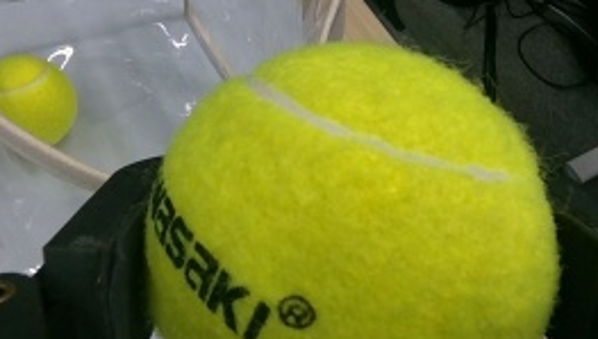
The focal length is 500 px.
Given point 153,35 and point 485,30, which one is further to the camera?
point 485,30

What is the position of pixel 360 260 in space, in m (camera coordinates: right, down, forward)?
(0.007, 0.011, 0.059)

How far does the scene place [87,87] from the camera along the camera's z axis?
0.404 m

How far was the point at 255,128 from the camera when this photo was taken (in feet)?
0.224

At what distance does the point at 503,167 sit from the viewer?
0.067 m

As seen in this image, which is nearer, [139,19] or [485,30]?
[139,19]

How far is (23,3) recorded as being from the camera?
0.421 metres

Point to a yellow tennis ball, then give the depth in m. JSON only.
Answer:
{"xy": [353, 240], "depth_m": 0.060}

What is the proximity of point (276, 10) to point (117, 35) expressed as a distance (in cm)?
15.8

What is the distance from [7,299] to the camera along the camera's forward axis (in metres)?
0.063

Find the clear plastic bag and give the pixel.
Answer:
(73, 26)

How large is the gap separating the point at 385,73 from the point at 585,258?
0.135ft

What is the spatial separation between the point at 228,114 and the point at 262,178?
0.043 ft

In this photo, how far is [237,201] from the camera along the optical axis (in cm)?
6.5

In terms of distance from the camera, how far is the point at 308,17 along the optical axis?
0.907 ft

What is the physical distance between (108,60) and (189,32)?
7.9 centimetres

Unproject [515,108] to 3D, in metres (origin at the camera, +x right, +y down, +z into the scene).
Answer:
(0.623, -0.178, 1.429)

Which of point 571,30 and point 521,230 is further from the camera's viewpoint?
point 571,30

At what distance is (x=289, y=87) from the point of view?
0.071m
